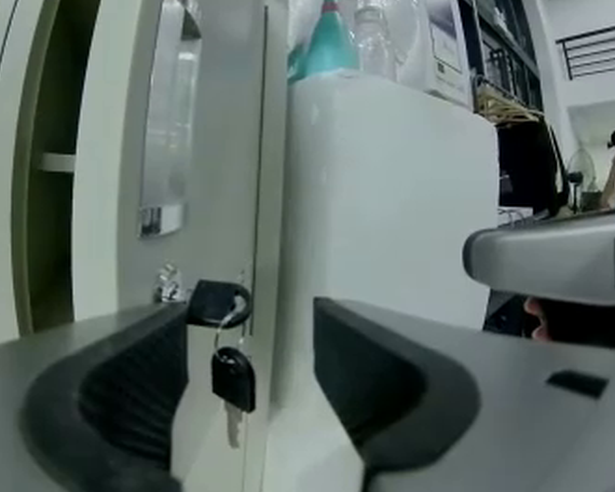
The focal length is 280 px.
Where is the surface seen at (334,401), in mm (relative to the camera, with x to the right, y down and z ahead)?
(10, 53, 95)

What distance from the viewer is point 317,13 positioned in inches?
15.10

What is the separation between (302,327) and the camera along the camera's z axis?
14.60 inches

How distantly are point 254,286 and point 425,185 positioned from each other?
28.4 cm

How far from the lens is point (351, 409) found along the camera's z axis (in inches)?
3.39

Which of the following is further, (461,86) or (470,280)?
(461,86)

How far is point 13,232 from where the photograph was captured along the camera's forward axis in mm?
182

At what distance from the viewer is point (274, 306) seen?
14.21 inches

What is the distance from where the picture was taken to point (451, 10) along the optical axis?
127.2 centimetres

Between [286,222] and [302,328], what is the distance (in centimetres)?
13.9

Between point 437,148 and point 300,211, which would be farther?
point 437,148

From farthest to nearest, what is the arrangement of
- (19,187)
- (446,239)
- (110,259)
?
(446,239) > (19,187) > (110,259)

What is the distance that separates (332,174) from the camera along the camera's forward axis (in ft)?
1.024

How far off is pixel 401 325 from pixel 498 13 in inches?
162.83

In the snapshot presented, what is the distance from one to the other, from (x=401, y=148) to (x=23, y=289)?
481mm

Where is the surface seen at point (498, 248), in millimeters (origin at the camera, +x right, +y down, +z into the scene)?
(85, 5, 120)

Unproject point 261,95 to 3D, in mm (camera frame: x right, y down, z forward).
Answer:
(-50, -175, 294)

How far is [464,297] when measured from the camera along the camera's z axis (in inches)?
22.19

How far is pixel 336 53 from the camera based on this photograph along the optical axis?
35.0 centimetres

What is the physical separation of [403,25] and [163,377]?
751 millimetres

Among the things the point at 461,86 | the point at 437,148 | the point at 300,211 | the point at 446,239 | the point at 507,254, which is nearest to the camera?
the point at 507,254

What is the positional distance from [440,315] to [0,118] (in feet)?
2.208
